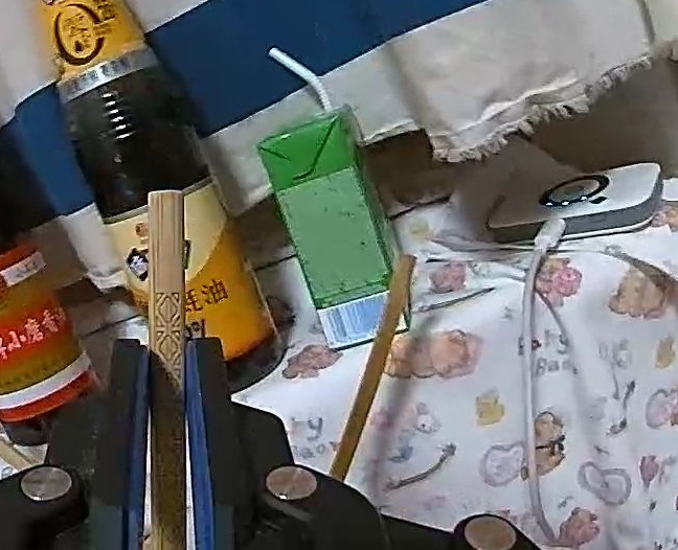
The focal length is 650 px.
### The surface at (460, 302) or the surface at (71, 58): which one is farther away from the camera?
the surface at (460, 302)

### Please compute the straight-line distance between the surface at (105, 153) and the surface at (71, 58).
0.047 m

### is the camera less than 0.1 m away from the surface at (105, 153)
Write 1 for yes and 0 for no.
0

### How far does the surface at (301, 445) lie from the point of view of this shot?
0.295 m

